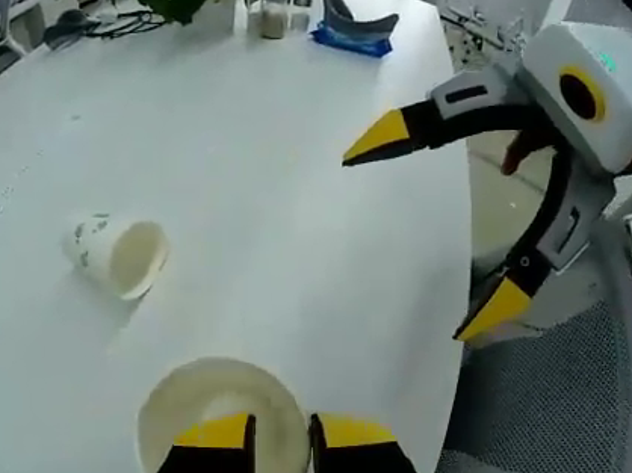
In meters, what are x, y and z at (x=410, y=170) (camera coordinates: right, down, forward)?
(0.129, -0.091, 0.415)

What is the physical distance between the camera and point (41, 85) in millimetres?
442

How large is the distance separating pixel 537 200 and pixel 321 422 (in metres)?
2.383

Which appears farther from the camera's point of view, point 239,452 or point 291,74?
point 291,74

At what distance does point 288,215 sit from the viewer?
13.23 inches

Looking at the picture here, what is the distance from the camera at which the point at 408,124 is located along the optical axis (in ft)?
0.577

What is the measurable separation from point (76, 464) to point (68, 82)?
66.4 cm

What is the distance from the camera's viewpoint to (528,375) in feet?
0.883

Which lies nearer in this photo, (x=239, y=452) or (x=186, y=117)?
(x=239, y=452)

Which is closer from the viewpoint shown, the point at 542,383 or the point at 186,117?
the point at 542,383

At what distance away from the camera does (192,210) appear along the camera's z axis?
0.319m

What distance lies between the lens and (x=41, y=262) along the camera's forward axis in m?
0.250

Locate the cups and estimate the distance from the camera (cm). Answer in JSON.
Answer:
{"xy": [117, 254], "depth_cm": 21.1}

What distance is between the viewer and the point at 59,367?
20.1 cm

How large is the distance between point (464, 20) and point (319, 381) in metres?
4.838

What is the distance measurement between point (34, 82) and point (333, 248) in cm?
76.6

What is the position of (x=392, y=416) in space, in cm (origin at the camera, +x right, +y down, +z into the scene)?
(7.0, 15.3, 24.0)

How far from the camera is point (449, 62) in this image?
2.373 feet
